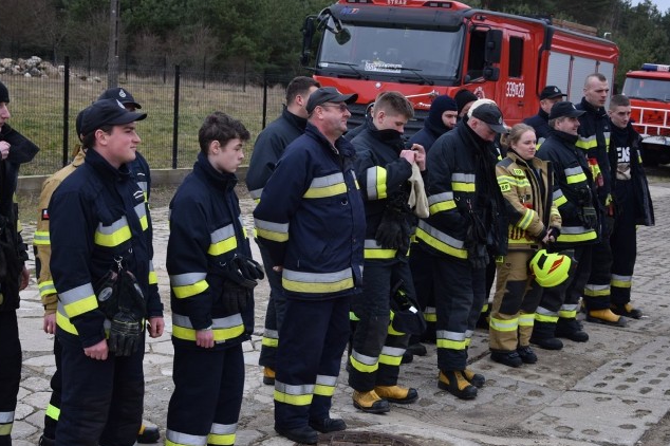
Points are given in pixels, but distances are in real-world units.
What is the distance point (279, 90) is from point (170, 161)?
383cm

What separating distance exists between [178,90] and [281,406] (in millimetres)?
11745

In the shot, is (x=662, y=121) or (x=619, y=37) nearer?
(x=662, y=121)

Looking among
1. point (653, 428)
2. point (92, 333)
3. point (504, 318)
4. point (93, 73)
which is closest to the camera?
point (92, 333)

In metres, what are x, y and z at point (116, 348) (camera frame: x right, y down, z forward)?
(-0.92, 0.53, 4.05)

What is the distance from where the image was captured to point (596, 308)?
9.25 meters

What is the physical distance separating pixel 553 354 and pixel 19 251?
489 centimetres

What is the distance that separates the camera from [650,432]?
6153mm

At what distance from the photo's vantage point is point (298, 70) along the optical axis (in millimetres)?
51703

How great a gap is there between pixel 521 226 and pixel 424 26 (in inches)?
304

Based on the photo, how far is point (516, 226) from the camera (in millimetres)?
7303

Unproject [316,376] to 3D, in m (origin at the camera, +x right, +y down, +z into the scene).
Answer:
(-0.11, 0.89, 5.61)

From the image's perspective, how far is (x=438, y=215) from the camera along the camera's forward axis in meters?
6.54

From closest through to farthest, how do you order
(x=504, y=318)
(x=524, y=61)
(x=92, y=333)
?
(x=92, y=333), (x=504, y=318), (x=524, y=61)

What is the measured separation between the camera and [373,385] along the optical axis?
6226 mm

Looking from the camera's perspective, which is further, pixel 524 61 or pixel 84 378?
pixel 524 61

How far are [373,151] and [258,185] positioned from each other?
867mm

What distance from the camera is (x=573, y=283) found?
8.48 m

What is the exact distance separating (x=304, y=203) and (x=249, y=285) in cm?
84

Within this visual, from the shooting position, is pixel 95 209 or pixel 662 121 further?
pixel 662 121

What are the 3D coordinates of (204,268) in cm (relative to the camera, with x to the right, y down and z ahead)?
(-62, 22, 461)

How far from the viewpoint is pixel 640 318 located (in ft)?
31.1

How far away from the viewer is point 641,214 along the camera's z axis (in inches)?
365
